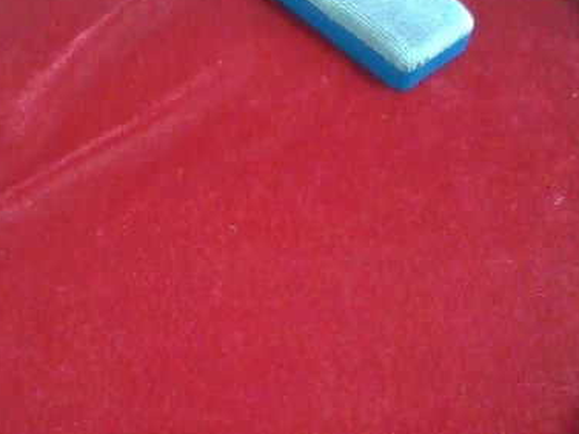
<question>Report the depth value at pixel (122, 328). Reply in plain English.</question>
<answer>Somewhere near 409 mm.</answer>
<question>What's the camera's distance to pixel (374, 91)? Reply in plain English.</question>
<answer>512 mm from the camera.</answer>
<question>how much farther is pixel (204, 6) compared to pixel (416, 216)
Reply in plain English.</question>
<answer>My estimate is 78 mm.</answer>
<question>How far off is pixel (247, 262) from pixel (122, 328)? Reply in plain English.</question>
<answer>~67 mm</answer>
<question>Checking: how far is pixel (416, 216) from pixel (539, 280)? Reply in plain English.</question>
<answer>That's roughly 64 mm.</answer>
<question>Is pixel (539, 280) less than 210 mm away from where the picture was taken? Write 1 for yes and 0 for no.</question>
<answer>0</answer>
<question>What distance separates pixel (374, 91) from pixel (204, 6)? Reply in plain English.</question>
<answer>I get 111 mm.</answer>
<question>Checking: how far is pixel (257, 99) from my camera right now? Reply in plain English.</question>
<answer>Pixel (257, 99) sits about 501 mm away.</answer>
